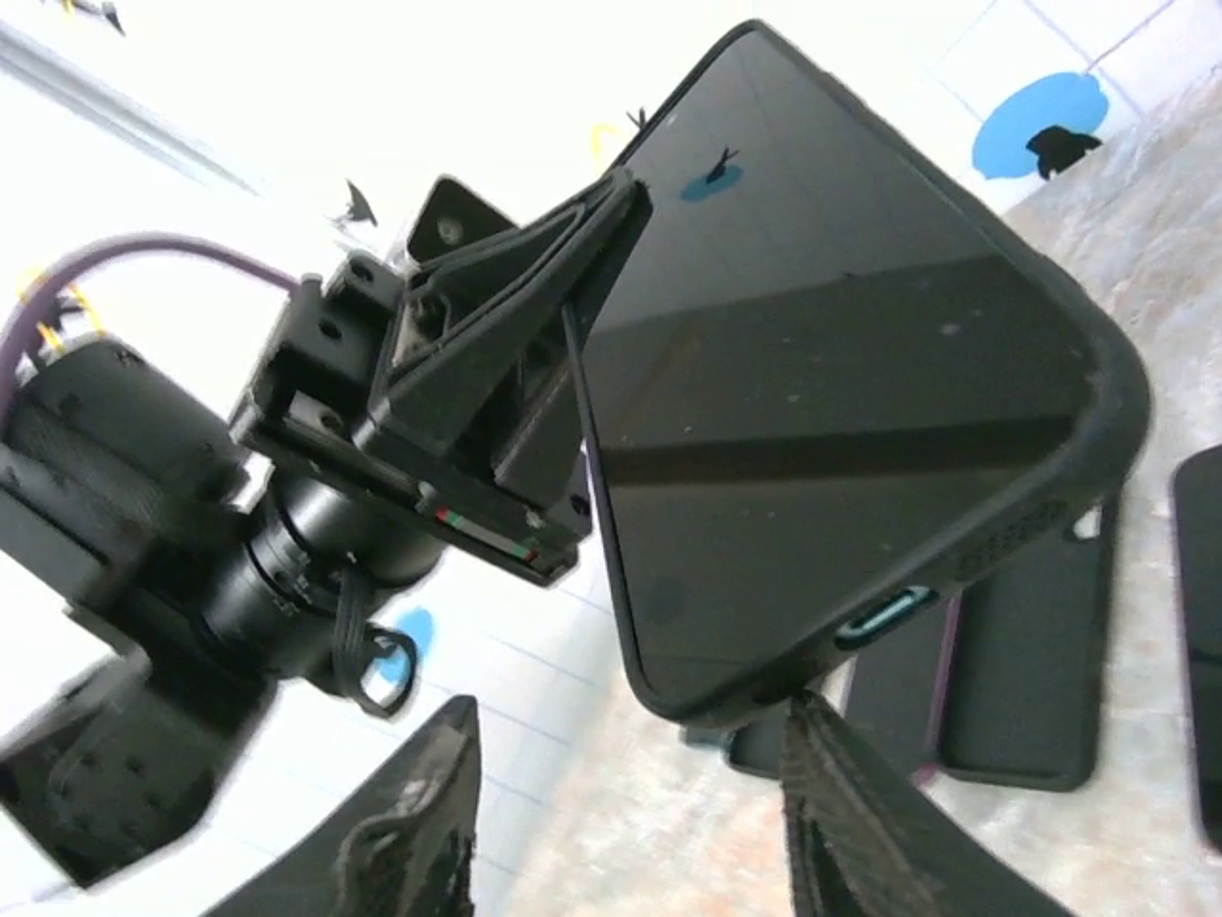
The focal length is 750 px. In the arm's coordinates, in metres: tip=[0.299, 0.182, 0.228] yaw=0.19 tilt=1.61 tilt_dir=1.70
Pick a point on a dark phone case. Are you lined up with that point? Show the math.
Dark phone case: at (1024, 660)
Spot straight below the gripper: (667, 749)
Gap right in the image ≈ -0.023 m (measured in the arm's xy plane; from this camera angle, the point appears right of the landing spot)
Gap up in the image ≈ 0.190 m
Image right, in the arm's axes = (cos(yaw), sin(yaw)) = (cos(0.19), sin(0.19)) = (0.982, 0.189)
Image up, in the arm's axes = (-sin(yaw), cos(yaw)) = (-0.189, 0.982)
Move = gap right · image right + gap up · image up = -0.023 · (0.982, 0.189) + 0.190 · (-0.189, 0.982) = (-0.058, 0.182) m
Target = tip + move = (0.299, 0.182) + (-0.058, 0.182) = (0.241, 0.364) m
Length of the move = √((-0.058)² + 0.182²) = 0.191 m
Lined up (within 0.02 m)? 0.191 ≥ 0.02, so no
